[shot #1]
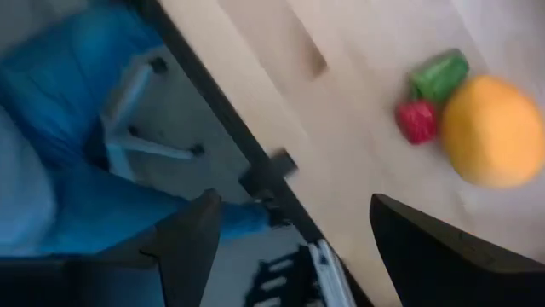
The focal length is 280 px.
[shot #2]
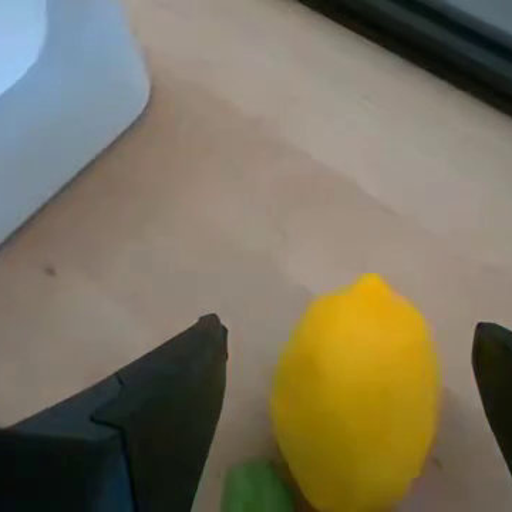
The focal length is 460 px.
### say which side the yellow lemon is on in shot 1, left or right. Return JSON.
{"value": "right"}

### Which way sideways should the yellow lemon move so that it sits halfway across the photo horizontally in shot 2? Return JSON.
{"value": "left"}

